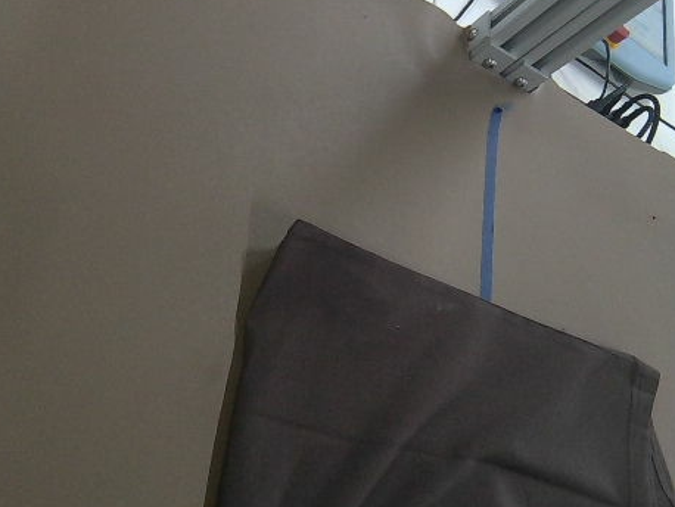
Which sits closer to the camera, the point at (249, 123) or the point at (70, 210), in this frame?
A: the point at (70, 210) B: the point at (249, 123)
A
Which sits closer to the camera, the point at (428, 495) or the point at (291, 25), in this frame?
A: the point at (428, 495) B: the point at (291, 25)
A
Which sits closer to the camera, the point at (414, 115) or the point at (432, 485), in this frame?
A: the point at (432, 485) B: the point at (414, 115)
A
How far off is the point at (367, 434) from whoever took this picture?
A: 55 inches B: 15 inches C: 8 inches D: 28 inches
B
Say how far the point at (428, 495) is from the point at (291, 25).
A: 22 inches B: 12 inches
B
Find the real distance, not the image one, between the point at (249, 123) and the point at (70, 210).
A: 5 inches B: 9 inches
A
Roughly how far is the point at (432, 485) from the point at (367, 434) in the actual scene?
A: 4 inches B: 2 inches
B
